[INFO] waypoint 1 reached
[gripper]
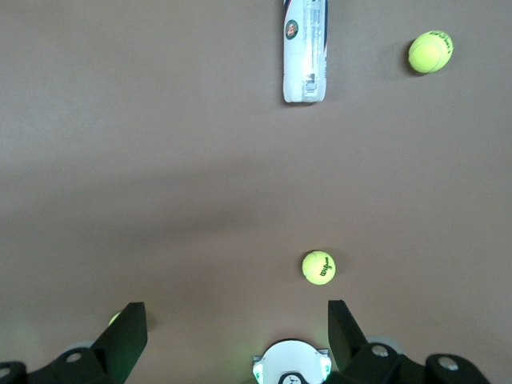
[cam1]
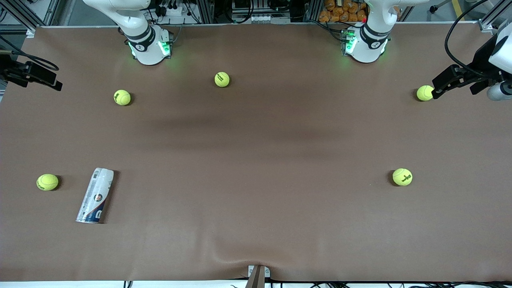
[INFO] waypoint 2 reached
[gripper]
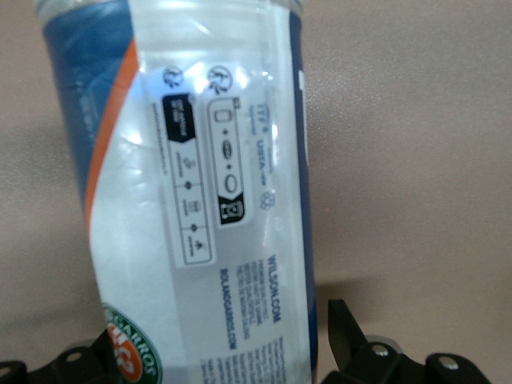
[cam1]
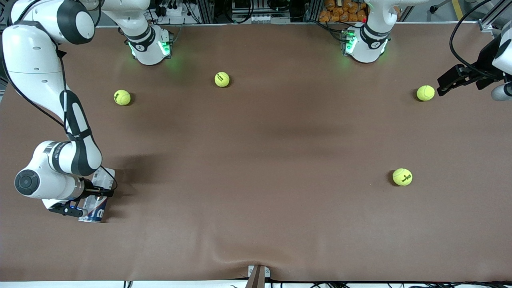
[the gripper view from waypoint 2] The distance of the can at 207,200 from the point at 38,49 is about 114 millimeters.
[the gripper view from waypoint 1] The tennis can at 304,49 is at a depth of 522 millimeters.
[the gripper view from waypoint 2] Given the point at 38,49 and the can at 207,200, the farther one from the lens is the point at 38,49.
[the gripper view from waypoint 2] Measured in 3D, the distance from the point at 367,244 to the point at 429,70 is 86 millimeters.
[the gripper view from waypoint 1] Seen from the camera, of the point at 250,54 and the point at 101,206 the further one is the point at 101,206.
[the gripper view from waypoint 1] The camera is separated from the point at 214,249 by 687 millimeters.
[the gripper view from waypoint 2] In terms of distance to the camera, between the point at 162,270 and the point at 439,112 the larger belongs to the point at 439,112.
